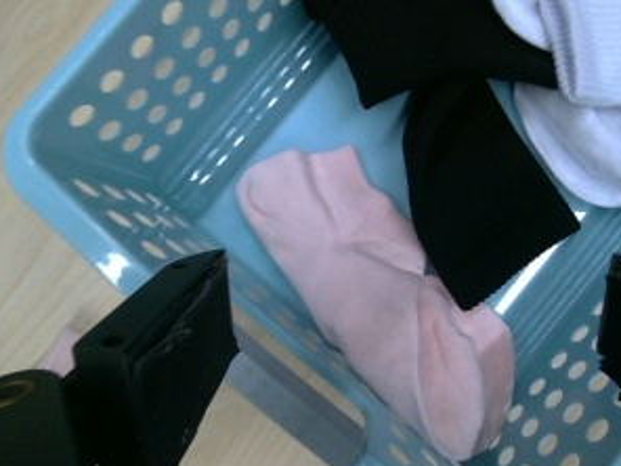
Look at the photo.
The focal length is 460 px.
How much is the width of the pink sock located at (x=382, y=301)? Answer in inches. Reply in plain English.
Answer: The real width of the pink sock located at (x=382, y=301) is roughly 2.1 in.
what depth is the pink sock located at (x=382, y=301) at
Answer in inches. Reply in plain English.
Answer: Looking through the camera, the pink sock located at (x=382, y=301) is about 7.3 in away.
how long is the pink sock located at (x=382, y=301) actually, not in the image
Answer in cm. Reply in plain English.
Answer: Tip to tip, the pink sock located at (x=382, y=301) measures about 15.7 cm.
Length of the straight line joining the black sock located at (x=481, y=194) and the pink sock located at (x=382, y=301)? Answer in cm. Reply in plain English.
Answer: Between the black sock located at (x=481, y=194) and the pink sock located at (x=382, y=301), the distance is 7.2 cm.
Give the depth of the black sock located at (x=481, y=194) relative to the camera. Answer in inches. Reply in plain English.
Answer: The black sock located at (x=481, y=194) has a depth from the camera of 8.4 in.
